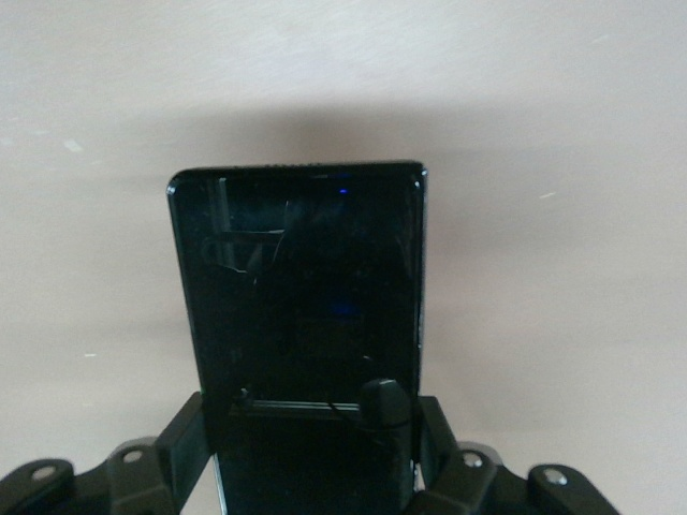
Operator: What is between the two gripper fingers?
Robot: A dark, glossy, phone-like object.
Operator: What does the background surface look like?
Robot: It is a plain, pale greyish-white surface with a few small light marks.
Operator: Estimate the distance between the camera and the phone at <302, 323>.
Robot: about 12.3cm
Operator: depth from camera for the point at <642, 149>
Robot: about 18.1cm
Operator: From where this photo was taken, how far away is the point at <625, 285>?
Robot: about 20.6cm
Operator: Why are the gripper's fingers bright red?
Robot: They aren't; they're black.
